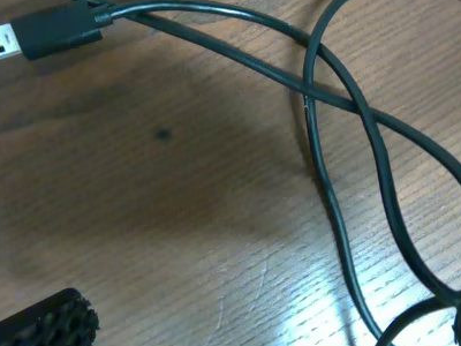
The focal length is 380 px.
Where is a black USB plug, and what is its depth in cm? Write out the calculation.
Pixel: (57, 29)
Edge pixels: (38, 13), (50, 54)
Apparent span = √((50 - 38)² + (54 - 13)²) = 43 px
Physical span ≈ 1.7 cm
Distance = focal length · physical span / apparent span = 380 · 1.7 / 43 = 15.0 cm
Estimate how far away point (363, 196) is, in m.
0.173
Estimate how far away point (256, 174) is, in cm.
16.5
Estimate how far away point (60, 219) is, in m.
0.152
